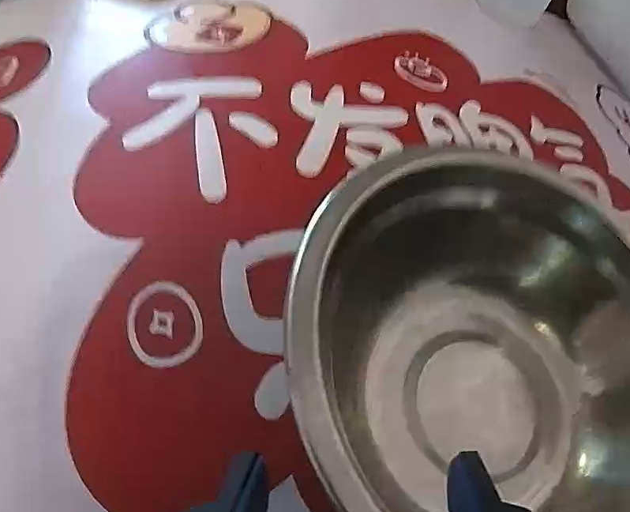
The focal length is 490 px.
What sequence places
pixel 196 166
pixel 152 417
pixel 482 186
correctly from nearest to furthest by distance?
pixel 152 417 < pixel 482 186 < pixel 196 166

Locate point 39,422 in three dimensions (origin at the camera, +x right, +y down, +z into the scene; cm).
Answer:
(-8.6, 4.6, 12.5)

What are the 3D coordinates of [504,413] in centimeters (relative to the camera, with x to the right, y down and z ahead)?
(6.9, 5.5, 15.9)

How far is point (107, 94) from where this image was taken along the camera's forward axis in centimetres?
21.1

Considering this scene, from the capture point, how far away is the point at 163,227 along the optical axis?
0.174 metres

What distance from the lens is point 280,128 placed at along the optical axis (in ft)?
0.715

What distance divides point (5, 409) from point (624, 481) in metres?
0.208

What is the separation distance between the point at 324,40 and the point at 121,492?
25.7cm

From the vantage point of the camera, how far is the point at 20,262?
15.4 centimetres

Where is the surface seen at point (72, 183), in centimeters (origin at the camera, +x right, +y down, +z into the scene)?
(-9.7, -3.2, 17.7)

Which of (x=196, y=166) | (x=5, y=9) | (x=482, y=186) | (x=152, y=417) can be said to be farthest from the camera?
(x=5, y=9)

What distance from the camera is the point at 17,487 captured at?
112 mm

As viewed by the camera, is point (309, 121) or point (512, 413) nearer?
point (512, 413)

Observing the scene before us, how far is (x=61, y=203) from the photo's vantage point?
17.1cm

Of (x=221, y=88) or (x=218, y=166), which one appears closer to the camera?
(x=218, y=166)

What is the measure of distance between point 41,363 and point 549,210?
0.183m

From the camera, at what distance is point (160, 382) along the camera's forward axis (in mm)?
141

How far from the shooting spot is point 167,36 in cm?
24.7

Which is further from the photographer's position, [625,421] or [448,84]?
[448,84]

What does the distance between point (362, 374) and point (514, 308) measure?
0.231 ft

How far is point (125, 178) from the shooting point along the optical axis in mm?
184

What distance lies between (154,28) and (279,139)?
0.392 ft

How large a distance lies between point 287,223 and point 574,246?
0.110 m
